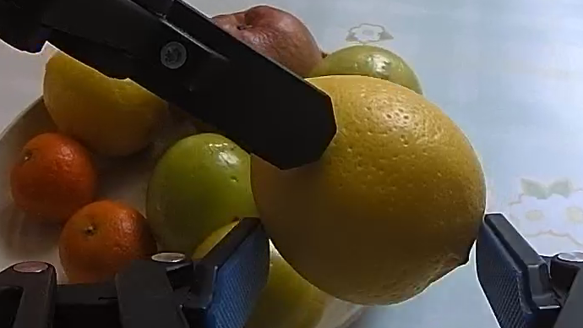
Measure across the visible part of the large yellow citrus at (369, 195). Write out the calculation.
True size ≈ 4.7 cm
Opposite edges: (306, 279), (437, 106)
Apparent size = √((437 − 306)² + (279 − 106)²) = 217 px
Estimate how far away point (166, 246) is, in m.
0.212
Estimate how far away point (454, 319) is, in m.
0.220
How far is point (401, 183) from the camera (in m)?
0.124
